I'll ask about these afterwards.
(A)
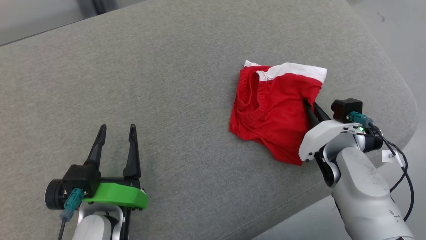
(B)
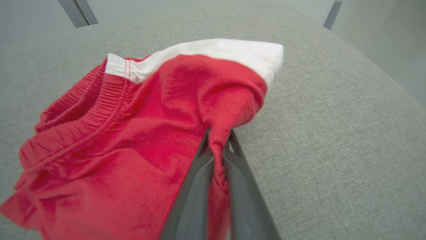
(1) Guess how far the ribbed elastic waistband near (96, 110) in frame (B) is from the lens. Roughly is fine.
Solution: 0.12 meters
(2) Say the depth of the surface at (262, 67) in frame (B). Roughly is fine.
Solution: 0.10 meters
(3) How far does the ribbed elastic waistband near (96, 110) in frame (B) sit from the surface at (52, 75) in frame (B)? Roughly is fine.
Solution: 0.13 meters
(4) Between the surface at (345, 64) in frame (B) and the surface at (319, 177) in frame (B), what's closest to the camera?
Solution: The surface at (319, 177) in frame (B)
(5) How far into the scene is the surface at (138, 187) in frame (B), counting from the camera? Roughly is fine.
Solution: 0.11 meters
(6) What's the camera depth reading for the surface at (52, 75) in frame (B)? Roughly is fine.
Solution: 0.19 meters
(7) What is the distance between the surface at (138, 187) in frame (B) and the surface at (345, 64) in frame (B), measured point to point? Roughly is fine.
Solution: 0.27 meters
